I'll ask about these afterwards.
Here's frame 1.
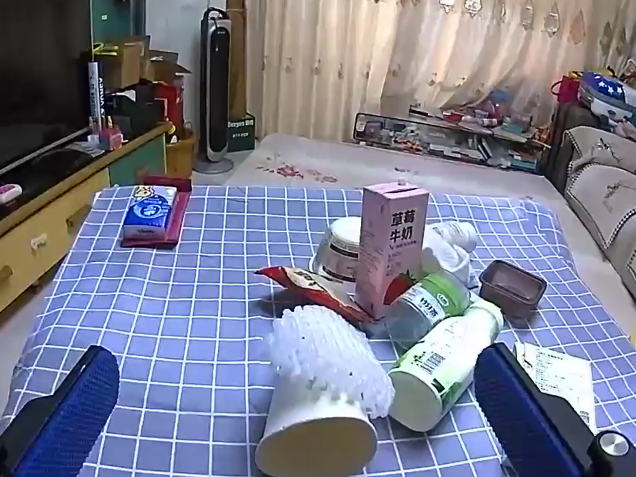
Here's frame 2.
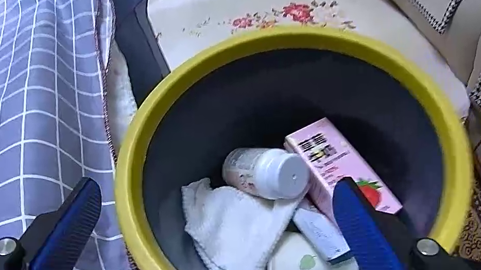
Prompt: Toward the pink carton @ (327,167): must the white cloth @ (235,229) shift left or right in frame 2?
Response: right

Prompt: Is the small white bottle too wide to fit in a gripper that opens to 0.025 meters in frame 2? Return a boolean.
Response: true

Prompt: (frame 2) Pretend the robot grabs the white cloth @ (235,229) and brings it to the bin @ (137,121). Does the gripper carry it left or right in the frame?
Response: left

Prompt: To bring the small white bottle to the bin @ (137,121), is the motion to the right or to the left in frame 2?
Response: left

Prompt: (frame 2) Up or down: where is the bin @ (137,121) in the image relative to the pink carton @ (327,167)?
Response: up

